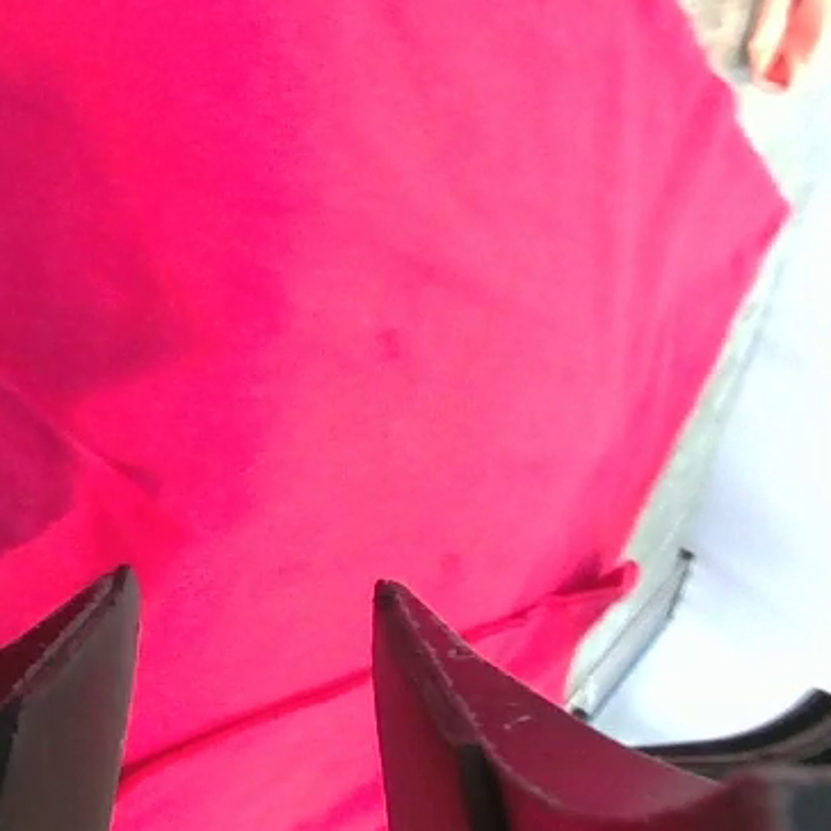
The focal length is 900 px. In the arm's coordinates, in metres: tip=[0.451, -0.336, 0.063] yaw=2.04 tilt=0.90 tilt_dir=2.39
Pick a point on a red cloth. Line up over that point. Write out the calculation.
Red cloth: pixel (270, 272)
Going straight down, the gripper lands at: (92, 499)
Error right in the image ≈ 0.048 m
Error up in the image ≈ 0.031 m
Image right, in the arm's axes = (cos(yaw), sin(yaw)) = (cos(2.04), sin(2.04)) = (-0.452, 0.892)
Image up, in the arm's axes = (-sin(yaw), cos(yaw)) = (-0.892, -0.452)
Move = error right × image right + error up × image up = 0.048 × (-0.452, 0.892) + 0.031 × (-0.892, -0.452) = (-0.049, 0.029) m
Target = tip + move = (0.451, -0.336) + (-0.049, 0.029) = (0.402, -0.307) m
Length of the move = √((-0.049)² + 0.029²) = 0.057 m
Lined up before moving (within 0.02 m)? 0.057 ≥ 0.02, so no
